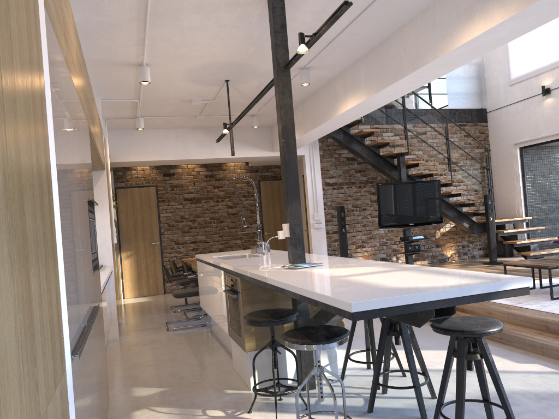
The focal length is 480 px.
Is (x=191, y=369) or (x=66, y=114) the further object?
(x=191, y=369)

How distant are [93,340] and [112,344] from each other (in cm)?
328

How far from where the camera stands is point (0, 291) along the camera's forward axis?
80 cm

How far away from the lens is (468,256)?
371 inches

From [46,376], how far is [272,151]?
7342mm

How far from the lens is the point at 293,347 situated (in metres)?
2.39

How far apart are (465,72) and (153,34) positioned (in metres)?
7.29

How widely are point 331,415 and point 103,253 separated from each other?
12.0 feet

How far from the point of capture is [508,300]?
5070mm

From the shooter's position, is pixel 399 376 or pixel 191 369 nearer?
pixel 399 376

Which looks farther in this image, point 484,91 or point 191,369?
point 484,91

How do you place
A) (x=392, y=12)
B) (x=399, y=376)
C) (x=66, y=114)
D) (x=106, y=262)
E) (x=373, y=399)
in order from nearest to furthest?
(x=66, y=114) < (x=373, y=399) < (x=399, y=376) < (x=392, y=12) < (x=106, y=262)

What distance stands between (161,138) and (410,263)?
15.1ft

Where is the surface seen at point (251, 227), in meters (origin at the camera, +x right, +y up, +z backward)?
(-0.57, -0.21, -9.97)

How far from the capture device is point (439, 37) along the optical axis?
3.84 m

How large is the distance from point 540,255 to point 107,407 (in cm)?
730

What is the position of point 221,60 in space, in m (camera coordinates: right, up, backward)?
(-0.57, 1.56, -4.82)

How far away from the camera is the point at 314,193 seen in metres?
8.50

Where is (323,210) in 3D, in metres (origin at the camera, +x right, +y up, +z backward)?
(0.79, 0.12, -8.57)

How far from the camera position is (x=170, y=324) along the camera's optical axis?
20.8 feet

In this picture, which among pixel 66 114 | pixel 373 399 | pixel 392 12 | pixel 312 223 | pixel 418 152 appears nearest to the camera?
pixel 66 114

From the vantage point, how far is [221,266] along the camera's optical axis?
4.18 m

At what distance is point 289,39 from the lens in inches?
173
